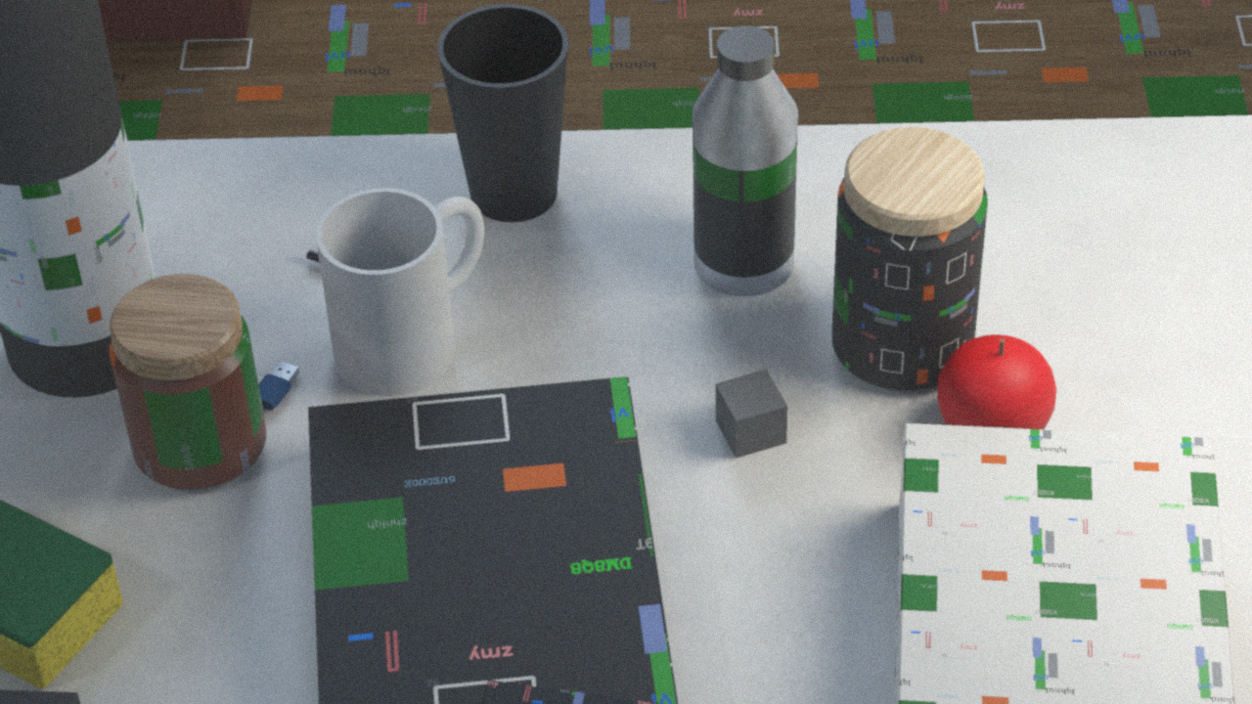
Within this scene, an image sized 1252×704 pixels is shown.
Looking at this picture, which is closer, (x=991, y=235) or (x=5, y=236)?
(x=5, y=236)

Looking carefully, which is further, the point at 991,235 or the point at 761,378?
the point at 991,235

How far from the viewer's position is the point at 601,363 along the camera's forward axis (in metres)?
1.483

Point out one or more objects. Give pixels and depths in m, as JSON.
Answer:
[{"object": "mug", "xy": [398, 304], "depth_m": 1.422}, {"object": "cube", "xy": [751, 414], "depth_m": 1.414}]

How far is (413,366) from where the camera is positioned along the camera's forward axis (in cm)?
145.7

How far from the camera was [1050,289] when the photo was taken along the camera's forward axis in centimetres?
151.4

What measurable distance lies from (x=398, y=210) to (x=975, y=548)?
0.370 metres

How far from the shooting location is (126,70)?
8.835ft

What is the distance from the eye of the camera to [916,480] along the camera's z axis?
1.334m

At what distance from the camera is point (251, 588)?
1.378 meters

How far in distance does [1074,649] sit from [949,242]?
23.4 centimetres

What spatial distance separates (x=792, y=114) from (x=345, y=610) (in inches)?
14.21

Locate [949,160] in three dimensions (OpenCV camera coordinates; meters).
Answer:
(0.166, -0.098, 1.397)

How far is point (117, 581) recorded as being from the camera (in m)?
1.359

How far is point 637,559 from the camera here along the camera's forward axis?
134.1 cm

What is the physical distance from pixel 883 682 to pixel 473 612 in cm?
20.3

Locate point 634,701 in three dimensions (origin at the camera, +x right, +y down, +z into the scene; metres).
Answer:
(0.003, 0.145, 1.128)

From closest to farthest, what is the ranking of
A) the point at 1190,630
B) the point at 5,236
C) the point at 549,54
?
the point at 1190,630 < the point at 5,236 < the point at 549,54
